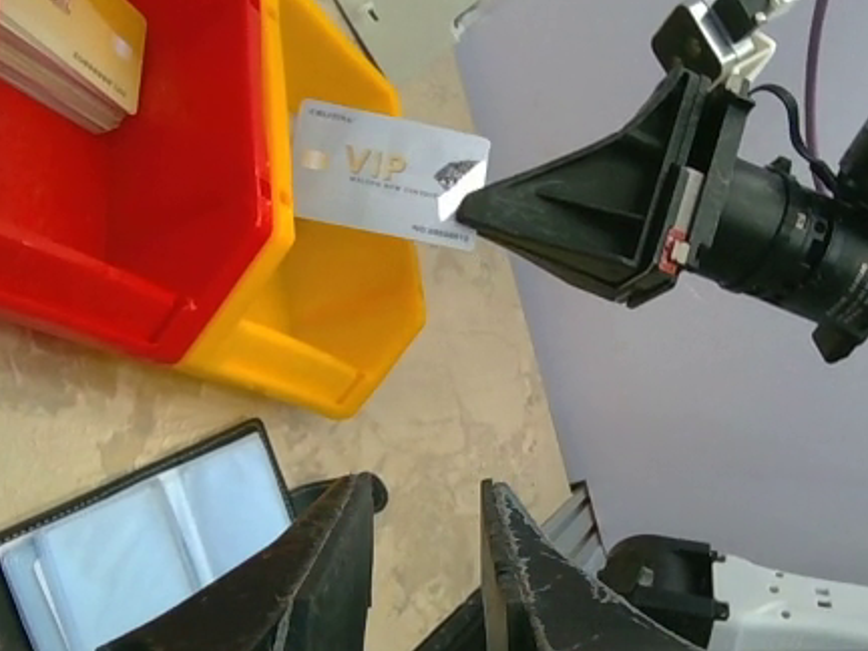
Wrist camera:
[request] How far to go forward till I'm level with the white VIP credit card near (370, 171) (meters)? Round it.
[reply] 0.21m more.
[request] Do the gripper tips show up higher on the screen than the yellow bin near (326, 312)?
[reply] No.
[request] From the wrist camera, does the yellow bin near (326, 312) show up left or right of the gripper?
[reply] The yellow bin near (326, 312)? left.
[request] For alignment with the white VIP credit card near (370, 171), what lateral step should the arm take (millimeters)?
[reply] Best guess: 32mm left.
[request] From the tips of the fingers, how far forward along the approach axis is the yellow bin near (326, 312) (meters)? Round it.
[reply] Around 0.21m to go.
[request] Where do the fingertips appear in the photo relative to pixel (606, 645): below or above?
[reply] The fingertips appear above pixel (606, 645) in the photo.
